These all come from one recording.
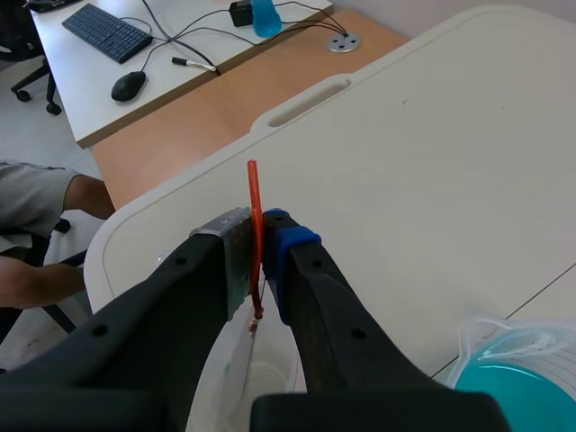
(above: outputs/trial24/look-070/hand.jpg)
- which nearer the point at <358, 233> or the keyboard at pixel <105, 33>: the point at <358, 233>
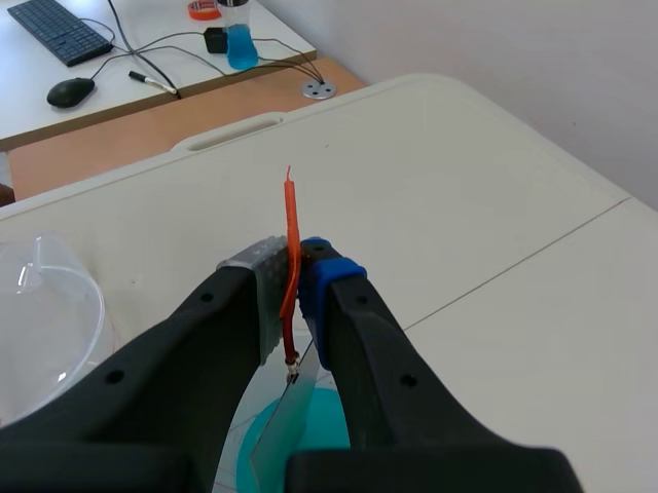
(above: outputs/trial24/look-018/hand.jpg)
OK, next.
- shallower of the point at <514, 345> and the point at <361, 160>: the point at <514, 345>
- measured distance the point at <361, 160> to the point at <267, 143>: 10 centimetres
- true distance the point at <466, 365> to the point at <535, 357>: 5 centimetres
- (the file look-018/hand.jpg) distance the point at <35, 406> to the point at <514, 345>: 31 centimetres
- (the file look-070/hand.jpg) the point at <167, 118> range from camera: 75 centimetres
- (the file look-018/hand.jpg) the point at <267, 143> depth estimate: 40 centimetres
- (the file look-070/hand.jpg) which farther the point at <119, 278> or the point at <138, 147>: the point at <138, 147>
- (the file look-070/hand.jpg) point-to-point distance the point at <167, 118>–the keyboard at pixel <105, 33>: 44 centimetres
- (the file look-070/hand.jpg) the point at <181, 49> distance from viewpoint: 87 centimetres
